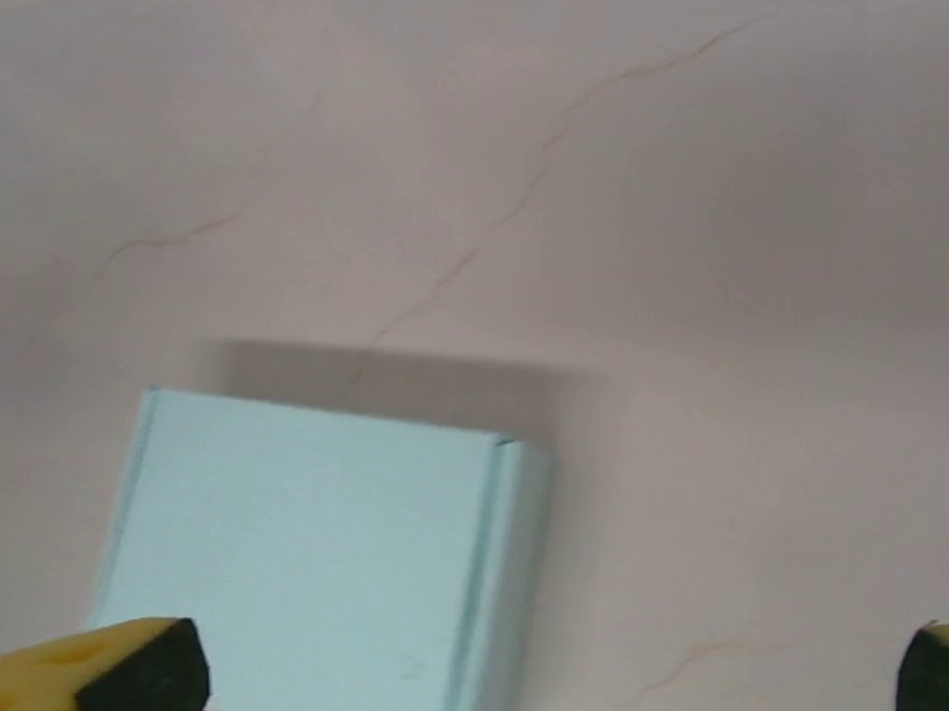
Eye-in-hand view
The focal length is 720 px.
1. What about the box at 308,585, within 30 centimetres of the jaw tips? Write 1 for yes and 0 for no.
1
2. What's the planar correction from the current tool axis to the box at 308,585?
left 7.7 centimetres, then down 8.5 centimetres
